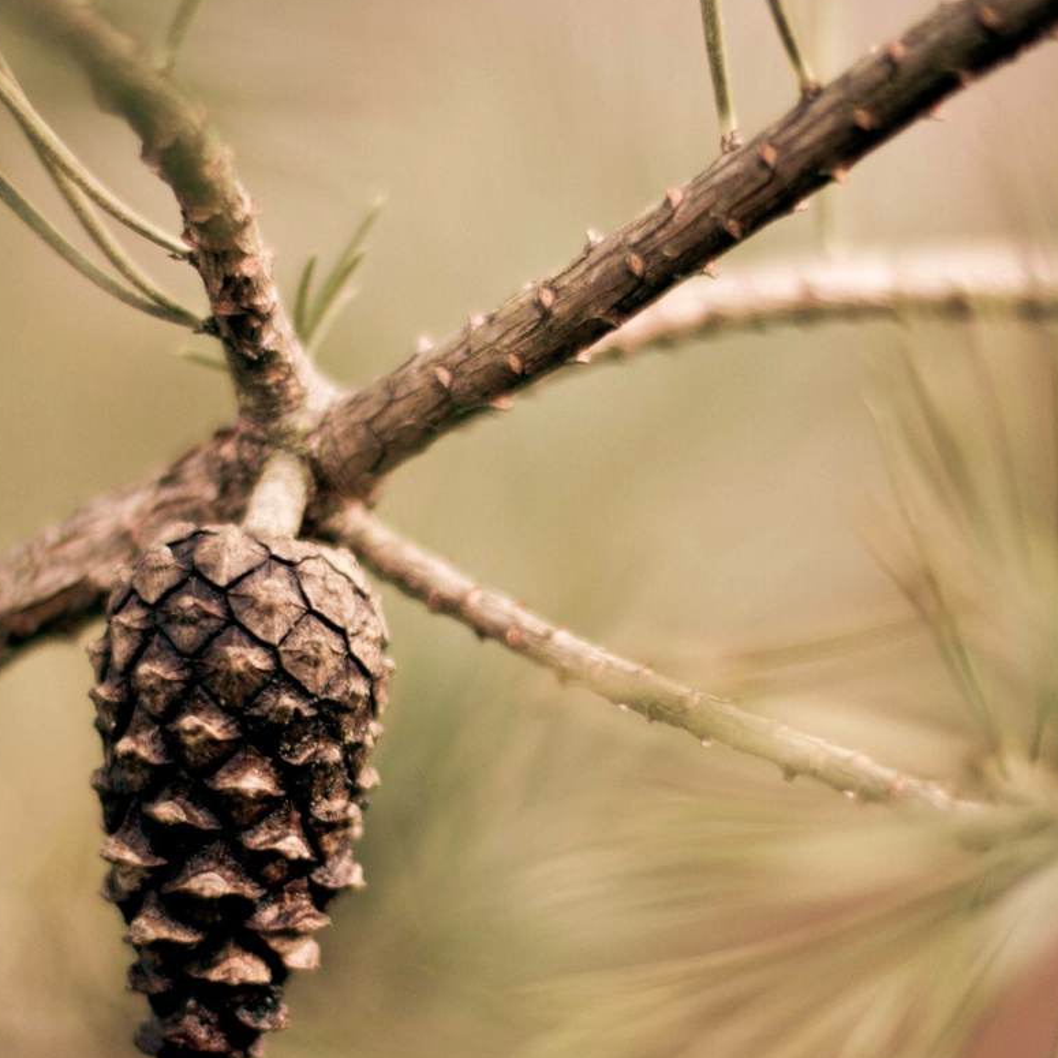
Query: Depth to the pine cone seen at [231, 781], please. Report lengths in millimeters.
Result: approx. 95 millimeters
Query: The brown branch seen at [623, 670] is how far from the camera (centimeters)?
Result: approx. 9.6 centimeters
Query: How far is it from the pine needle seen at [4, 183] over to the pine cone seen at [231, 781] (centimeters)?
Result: approx. 5.1 centimeters
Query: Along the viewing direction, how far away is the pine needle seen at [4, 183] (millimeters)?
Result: approx. 94 millimeters
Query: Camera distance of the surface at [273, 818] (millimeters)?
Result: approx. 98 millimeters
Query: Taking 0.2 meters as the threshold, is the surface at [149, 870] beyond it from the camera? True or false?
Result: false
